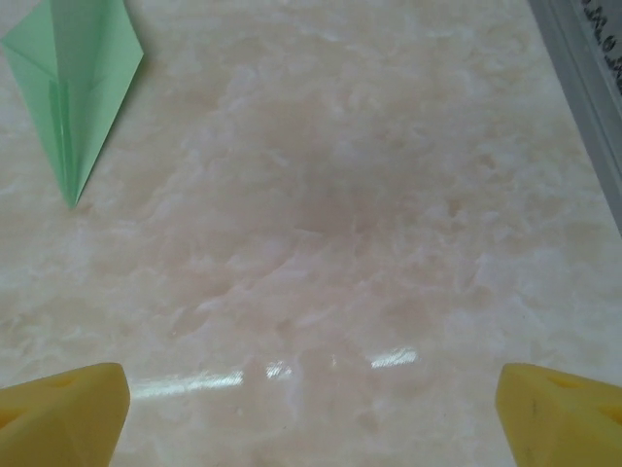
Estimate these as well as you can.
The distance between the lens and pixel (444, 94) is 0.31 m.
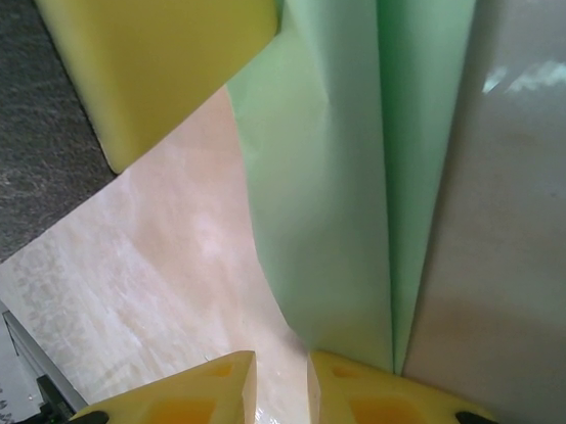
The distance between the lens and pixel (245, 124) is 0.08 m.
